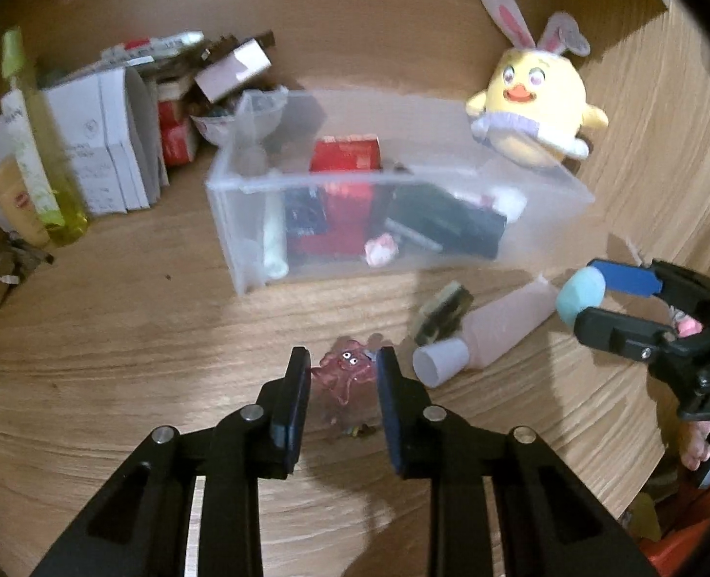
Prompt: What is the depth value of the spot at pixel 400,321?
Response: 0.174 m

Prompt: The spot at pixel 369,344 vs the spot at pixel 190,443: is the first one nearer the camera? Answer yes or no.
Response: No

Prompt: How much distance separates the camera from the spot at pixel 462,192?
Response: 0.147 m

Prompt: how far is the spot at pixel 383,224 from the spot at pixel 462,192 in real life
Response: 0.046 m

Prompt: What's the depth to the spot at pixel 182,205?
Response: 0.223 m

